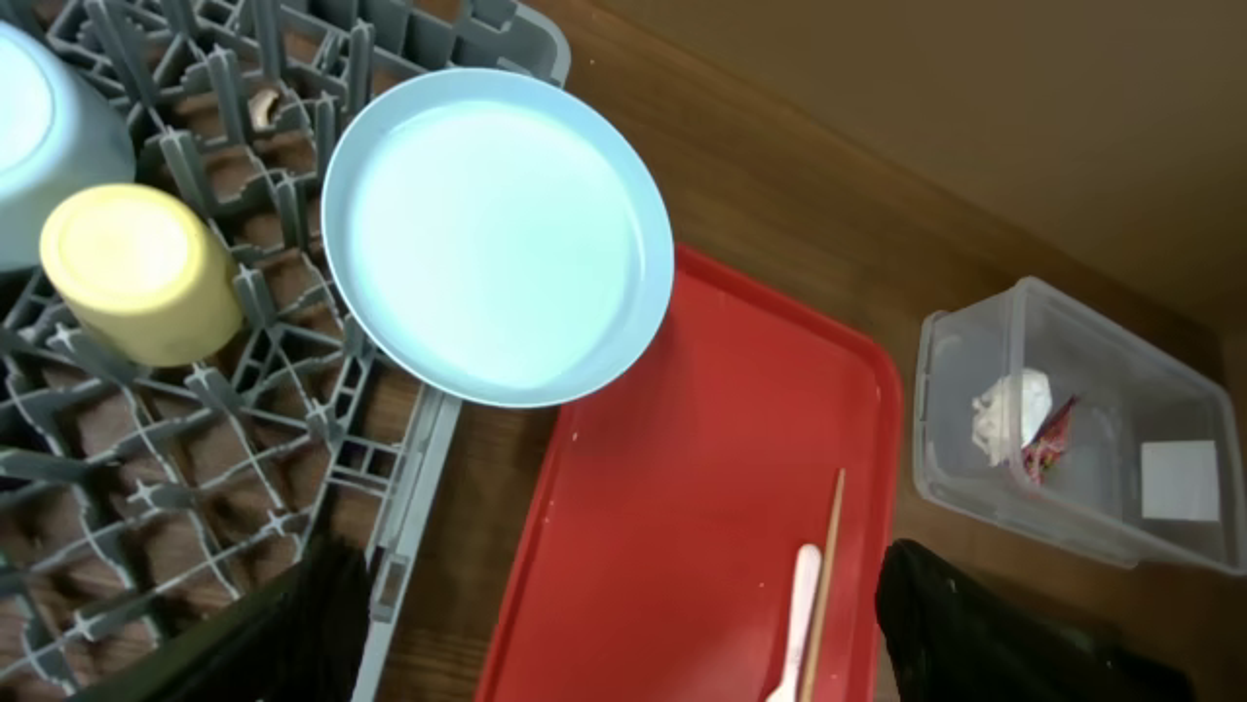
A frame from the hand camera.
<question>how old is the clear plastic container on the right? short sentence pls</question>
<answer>I can't tell its age from a photo.</answer>
<question>Longest visible extent of the yellow cup at pixel column 135, row 273?</question>
<answer>9.5 centimetres.</answer>
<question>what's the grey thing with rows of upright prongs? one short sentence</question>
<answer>It's a plastic dish rack.</answer>
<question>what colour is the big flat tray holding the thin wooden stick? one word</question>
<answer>Red</answer>
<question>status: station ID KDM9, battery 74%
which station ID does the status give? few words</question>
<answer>Station ID KDM9</answer>
